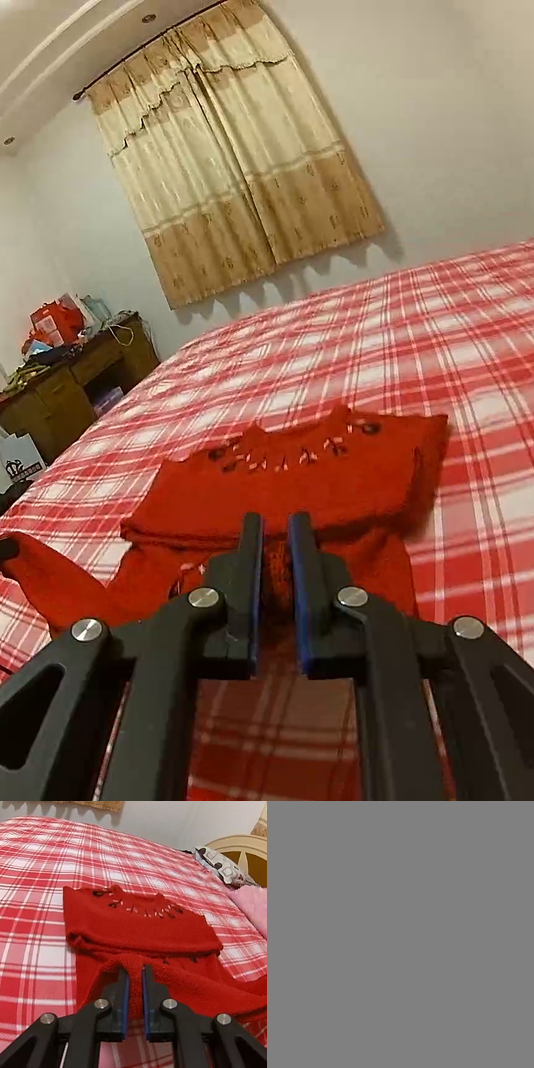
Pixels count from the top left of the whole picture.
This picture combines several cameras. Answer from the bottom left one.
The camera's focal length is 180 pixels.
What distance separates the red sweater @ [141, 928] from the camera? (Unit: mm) About 351 millimetres.
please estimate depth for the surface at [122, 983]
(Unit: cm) About 9.9 centimetres.
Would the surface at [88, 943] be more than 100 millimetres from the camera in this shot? Yes.
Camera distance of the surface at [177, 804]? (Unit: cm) About 172.6 centimetres.
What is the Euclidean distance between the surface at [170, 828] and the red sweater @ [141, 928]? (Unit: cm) About 216.4 centimetres.
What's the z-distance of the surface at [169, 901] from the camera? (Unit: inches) About 19.4 inches.
